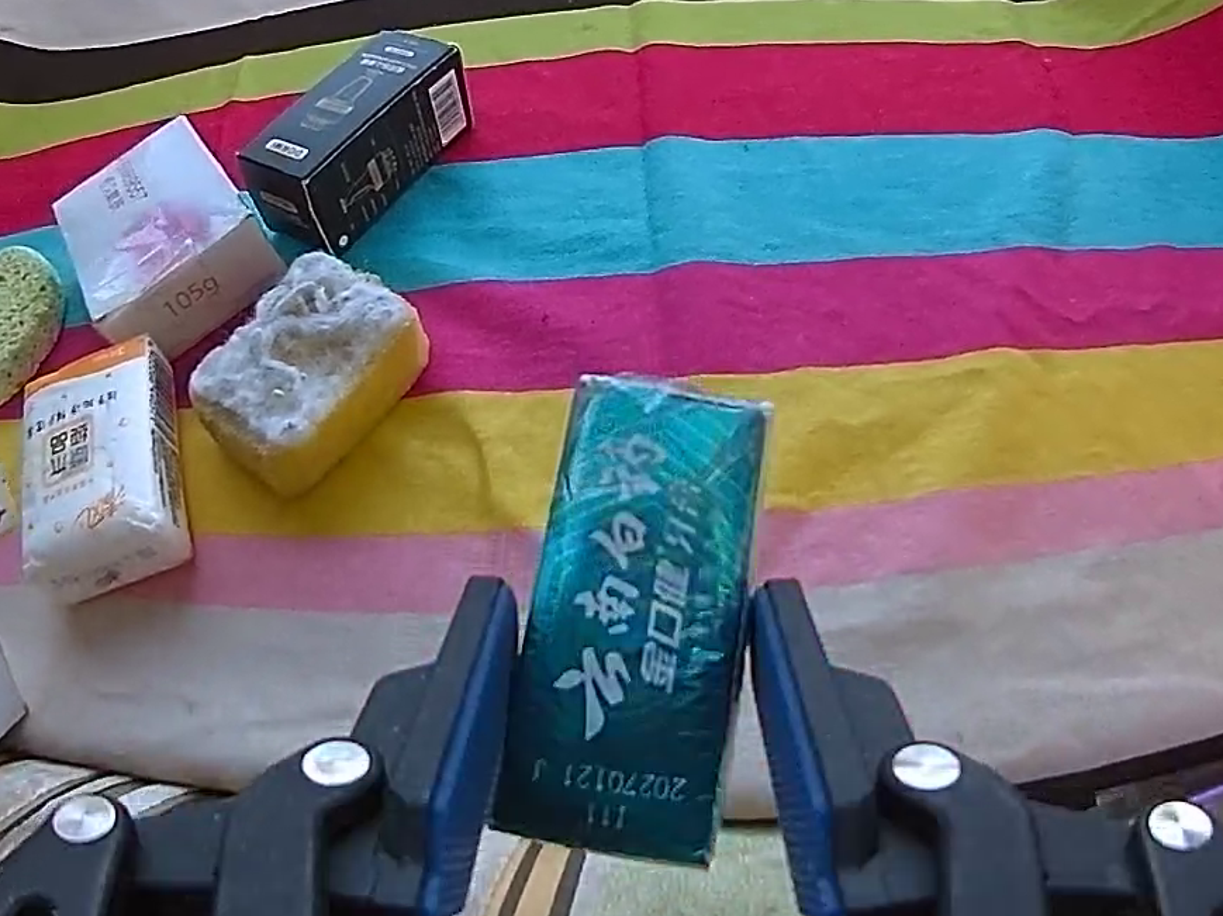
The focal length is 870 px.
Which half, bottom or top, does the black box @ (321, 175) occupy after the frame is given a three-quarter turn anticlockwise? top
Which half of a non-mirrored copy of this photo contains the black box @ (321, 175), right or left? left
